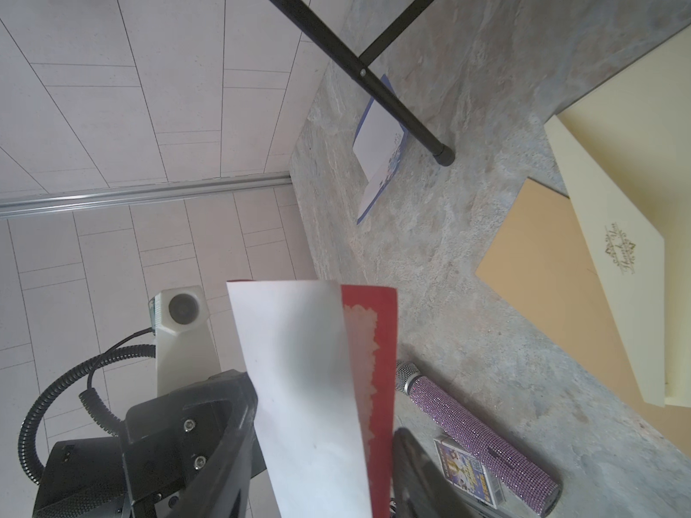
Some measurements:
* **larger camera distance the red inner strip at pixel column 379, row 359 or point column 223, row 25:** point column 223, row 25
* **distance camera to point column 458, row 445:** 0.42 m
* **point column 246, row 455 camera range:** 0.08 m
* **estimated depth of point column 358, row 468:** 0.09 m
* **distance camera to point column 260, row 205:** 0.84 m
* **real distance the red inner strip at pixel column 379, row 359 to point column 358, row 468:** 0.03 m
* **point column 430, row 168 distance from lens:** 0.40 m
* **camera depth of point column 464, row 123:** 0.35 m
